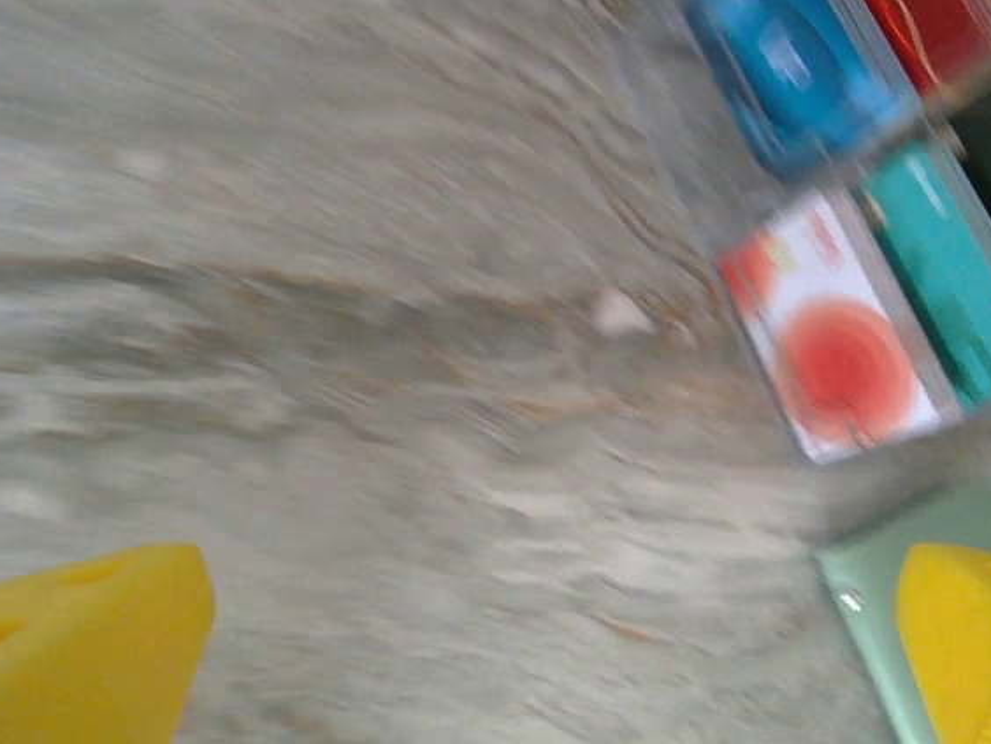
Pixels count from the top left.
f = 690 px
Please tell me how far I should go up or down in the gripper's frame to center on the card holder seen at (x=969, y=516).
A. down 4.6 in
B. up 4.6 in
A.
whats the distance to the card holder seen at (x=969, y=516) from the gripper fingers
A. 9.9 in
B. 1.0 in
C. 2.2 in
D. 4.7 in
A.
